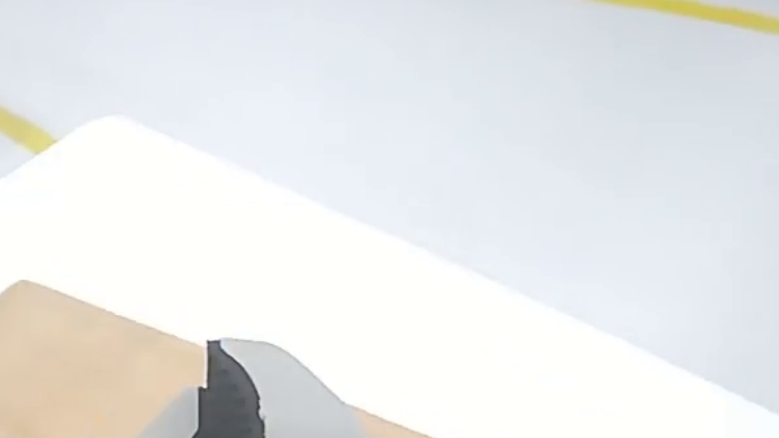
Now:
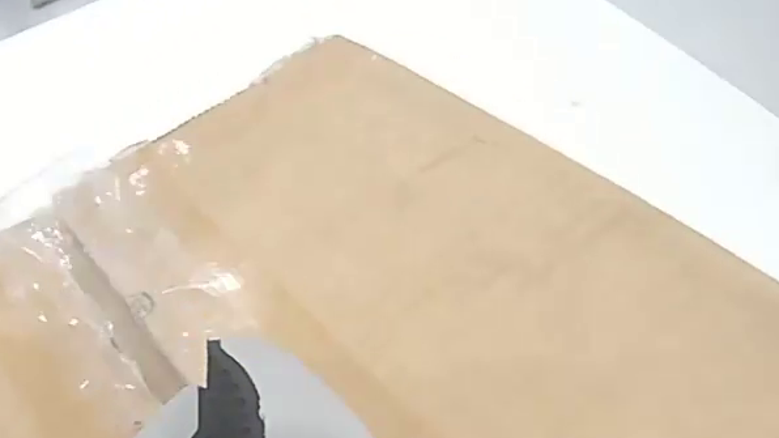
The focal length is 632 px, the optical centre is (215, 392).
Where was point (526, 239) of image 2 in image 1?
[116, 358]
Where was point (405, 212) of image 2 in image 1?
[64, 361]
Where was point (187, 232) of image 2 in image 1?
out of view
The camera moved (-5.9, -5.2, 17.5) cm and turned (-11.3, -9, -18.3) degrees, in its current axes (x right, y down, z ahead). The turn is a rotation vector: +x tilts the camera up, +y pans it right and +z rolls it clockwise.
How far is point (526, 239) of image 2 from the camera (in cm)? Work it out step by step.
Same point in image 1: (116, 358)
Lens distortion: too large to triangulate
Estimated depth ≈ 15.0 cm
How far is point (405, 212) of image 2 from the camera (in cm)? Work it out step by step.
Same point in image 1: (64, 361)
Lens distortion: small
Corrected for the turn = (64, 361) rotated by (11.3, 9, 18.3) degrees = (199, 206)
Disparity in x = 199 - 405 = -206 px
Pixels from centre = 199 - 215 = -16 px
Depth = (focal length * move right - pixels from centre * move ahead) / disparity = (632 * (-5.9) - (-16) * 17.5) / (-206) = (-3728.8 - (-280)) / (-206) = -3448.8 / (-206) = 16.7 cm
